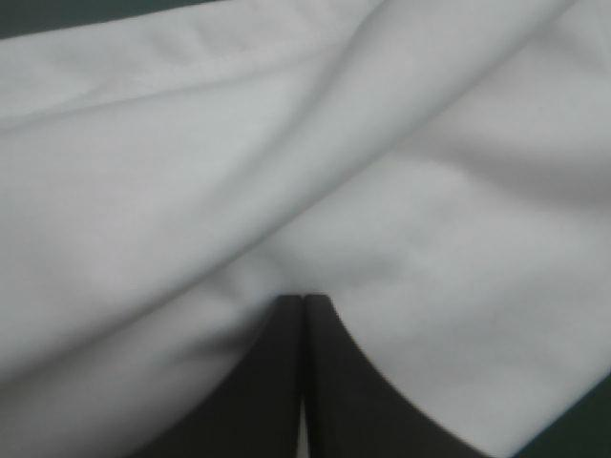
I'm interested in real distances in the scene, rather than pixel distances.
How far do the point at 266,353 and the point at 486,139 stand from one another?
9.5 centimetres

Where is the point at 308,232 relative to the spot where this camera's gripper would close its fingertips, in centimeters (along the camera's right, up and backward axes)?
(0.0, 2.4, -0.5)

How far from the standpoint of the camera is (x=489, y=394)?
137 mm

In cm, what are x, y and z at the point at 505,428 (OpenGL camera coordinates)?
(5.8, -6.4, -13.5)

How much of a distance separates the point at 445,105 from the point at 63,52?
0.328 feet

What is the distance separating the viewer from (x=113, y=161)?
0.109 m

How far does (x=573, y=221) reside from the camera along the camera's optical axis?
5.99 inches

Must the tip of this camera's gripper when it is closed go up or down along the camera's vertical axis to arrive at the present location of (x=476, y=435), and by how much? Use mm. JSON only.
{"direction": "down", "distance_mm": 32}

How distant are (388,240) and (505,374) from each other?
5.4 centimetres

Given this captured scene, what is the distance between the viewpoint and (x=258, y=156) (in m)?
0.116

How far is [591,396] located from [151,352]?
136 millimetres

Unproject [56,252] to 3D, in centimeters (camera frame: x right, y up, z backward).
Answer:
(-5.2, -1.0, -10.1)

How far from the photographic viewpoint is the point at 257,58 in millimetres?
126

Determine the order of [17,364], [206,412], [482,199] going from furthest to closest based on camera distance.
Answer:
[482,199]
[17,364]
[206,412]

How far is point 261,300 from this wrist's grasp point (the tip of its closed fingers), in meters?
0.014

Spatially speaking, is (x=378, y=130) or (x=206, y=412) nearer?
(x=206, y=412)

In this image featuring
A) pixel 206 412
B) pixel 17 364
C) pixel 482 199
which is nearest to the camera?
pixel 206 412

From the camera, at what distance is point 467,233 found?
142mm

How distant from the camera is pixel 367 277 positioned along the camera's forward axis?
0.130 meters

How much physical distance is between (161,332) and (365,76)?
8.1 cm

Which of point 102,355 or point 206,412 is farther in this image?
point 102,355

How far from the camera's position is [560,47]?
6.24 inches

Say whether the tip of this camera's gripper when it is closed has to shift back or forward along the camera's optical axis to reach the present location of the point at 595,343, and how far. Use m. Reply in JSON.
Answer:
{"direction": "forward", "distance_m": 0.028}

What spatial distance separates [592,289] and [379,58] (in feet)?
0.329

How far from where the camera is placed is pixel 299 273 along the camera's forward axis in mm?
125

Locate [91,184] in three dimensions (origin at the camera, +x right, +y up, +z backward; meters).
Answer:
(-0.047, 0.005, -0.106)
